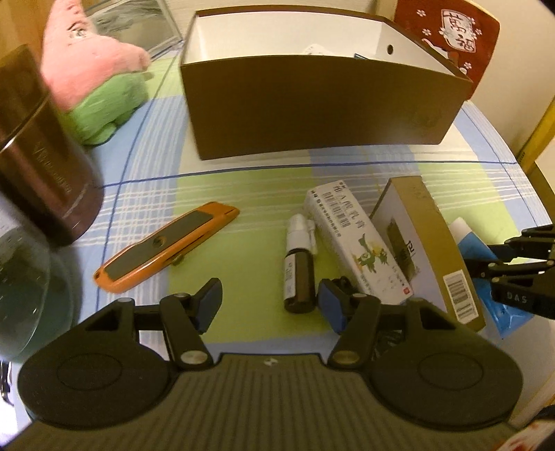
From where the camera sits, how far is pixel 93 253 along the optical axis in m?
0.216

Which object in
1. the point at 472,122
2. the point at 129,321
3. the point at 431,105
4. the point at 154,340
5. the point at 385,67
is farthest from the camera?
the point at 472,122

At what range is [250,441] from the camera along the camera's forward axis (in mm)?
35

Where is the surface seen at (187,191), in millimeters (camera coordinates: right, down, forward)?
(-87, -31, 259)

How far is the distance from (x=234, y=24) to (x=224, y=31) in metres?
0.021

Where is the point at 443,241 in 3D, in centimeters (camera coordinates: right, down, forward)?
(13.3, 1.6, 16.8)

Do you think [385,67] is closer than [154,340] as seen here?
No

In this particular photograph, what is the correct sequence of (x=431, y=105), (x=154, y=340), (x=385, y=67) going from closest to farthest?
1. (x=154, y=340)
2. (x=385, y=67)
3. (x=431, y=105)

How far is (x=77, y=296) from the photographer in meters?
0.190

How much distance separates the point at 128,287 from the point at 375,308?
195mm

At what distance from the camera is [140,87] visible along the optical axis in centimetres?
30.4

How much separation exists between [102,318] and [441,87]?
357 mm

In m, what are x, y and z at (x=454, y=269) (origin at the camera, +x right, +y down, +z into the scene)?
(0.136, 0.036, 0.155)

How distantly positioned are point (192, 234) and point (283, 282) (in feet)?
0.285

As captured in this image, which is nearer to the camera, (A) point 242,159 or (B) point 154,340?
(B) point 154,340

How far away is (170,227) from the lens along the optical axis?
0.216 m

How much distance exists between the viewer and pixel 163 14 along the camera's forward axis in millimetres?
397

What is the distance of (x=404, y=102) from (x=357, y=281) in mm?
208

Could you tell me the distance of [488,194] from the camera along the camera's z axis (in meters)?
0.276

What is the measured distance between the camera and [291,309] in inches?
7.28

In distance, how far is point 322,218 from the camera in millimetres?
218

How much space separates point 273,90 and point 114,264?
0.210 metres
